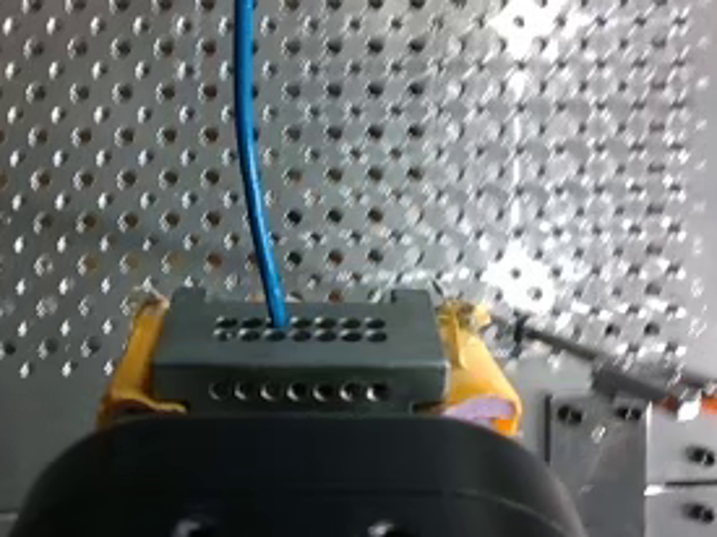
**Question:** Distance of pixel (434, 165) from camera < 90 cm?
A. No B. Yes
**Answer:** B

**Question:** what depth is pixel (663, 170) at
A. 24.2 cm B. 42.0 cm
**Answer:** B

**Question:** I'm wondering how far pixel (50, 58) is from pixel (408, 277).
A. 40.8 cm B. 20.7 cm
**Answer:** B

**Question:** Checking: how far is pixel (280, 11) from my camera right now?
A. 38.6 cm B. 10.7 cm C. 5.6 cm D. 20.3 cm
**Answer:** A

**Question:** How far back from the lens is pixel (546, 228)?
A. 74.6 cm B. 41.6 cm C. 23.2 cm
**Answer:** B

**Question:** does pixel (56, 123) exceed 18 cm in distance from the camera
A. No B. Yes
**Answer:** B

